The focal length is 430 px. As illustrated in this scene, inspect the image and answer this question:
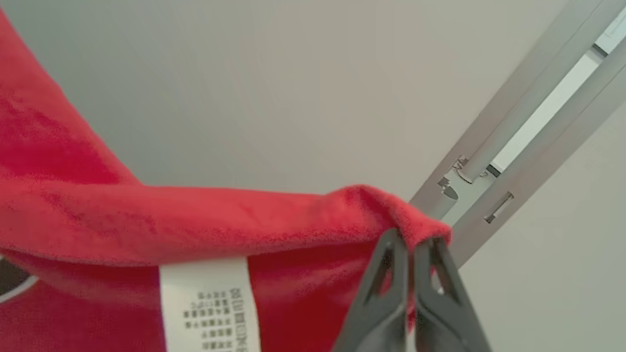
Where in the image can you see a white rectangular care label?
[212,319]

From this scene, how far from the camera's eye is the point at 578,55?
0.317 metres

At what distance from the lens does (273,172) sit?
1.505 ft

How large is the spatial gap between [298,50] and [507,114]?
199mm

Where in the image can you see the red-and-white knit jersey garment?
(13, 180)

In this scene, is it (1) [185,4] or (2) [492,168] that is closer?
(2) [492,168]

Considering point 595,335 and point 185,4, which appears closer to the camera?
point 595,335

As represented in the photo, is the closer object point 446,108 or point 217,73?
point 446,108

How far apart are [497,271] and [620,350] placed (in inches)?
5.30

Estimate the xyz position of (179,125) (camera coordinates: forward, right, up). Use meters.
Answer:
(0.490, -0.137, 0.053)

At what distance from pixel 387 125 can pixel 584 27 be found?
181 millimetres

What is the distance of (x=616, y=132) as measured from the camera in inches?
12.32

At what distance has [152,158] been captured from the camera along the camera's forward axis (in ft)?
1.692

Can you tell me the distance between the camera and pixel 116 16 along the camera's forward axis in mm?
492

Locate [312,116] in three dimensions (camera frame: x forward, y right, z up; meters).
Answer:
(0.424, 0.000, 0.057)

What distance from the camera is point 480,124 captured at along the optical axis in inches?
14.18

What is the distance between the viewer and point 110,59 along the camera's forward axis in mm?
509

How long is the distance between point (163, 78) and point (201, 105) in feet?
0.168

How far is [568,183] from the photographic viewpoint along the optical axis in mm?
337

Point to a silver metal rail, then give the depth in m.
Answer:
[578, 77], 0.320 m
